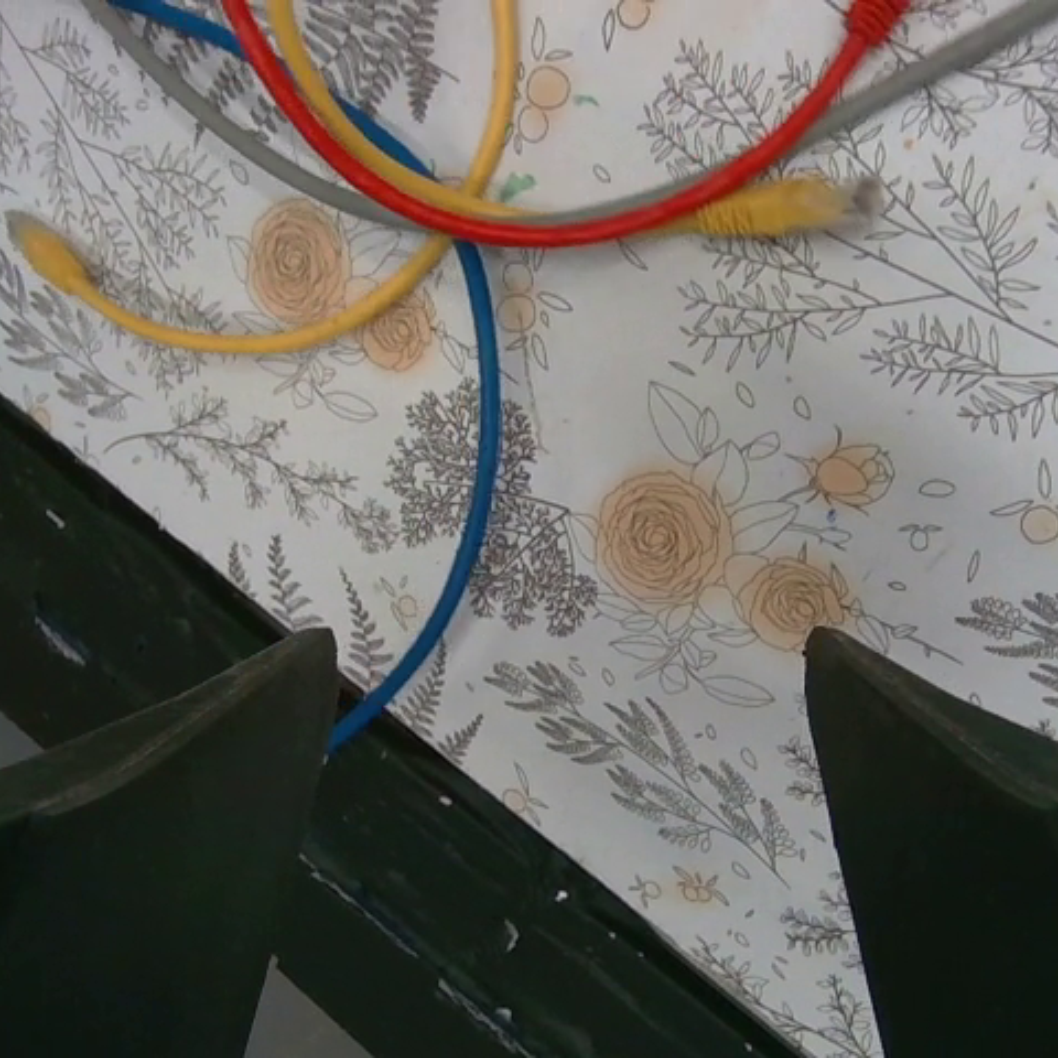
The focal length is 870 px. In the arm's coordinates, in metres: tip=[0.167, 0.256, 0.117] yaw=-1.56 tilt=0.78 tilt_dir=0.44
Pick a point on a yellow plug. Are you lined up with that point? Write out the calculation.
Yellow plug: at (803, 203)
Spot straight below the gripper: (714, 547)
Error right in the image ≈ 0.022 m
Error up in the image ≈ 0.089 m
Image right, in the arm's axes = (cos(yaw), sin(yaw)) = (cos(-1.56), sin(-1.56)) = (0.011, -1.000)
Image up, in the arm's axes = (-sin(yaw), cos(yaw)) = (1.000, 0.011)
Move = error right × image right + error up × image up = 0.022 × (0.011, -1.000) + 0.089 × (1.000, 0.011) = (0.089, -0.021) m
New position = tip + move = (0.167, 0.256) + (0.089, -0.021) = (0.256, 0.235) m
Length of the move = √(0.089² + (-0.021)²) = 0.091 m
Lined up (within 0.02 m)? 0.091 ≥ 0.02, so no
